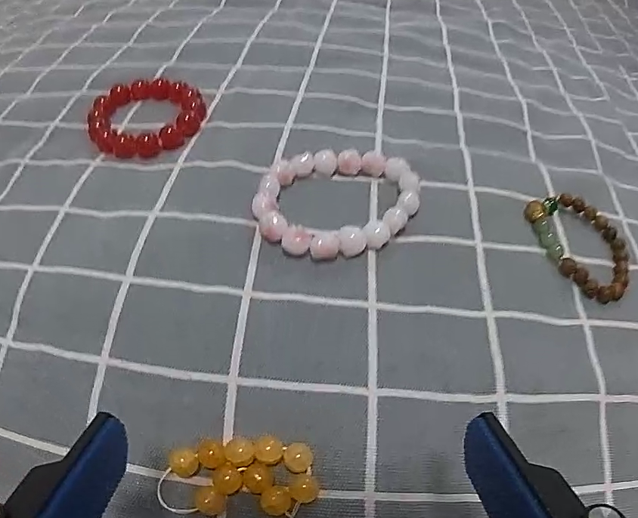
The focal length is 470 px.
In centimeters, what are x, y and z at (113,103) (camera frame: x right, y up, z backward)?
(-12.7, 10.0, -26.1)

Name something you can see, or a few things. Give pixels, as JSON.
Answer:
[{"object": "brown wooden bead bracelet", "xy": [587, 247]}, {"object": "yellow bead bracelet", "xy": [247, 475]}, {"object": "red bead bracelet", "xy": [147, 118]}, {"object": "pink bead bracelet", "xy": [338, 205]}]

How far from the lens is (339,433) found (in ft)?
0.495

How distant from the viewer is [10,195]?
8.29 inches

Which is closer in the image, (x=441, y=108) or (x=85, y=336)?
(x=85, y=336)

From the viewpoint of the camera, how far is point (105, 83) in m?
0.280

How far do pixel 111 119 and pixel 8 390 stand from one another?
6.85 inches

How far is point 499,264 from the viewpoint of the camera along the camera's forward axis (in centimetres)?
19.9

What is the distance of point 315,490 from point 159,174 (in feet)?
0.546

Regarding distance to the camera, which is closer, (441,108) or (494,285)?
(494,285)

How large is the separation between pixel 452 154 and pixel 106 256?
18.4 centimetres

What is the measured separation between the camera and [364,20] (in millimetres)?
362

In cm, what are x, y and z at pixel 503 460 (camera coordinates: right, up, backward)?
(4.3, -4.5, -9.3)

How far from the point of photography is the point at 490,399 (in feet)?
0.528

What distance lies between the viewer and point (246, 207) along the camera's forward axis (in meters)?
0.211

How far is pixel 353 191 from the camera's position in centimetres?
22.2

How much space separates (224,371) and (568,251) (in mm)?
171

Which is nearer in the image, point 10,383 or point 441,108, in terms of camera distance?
point 10,383
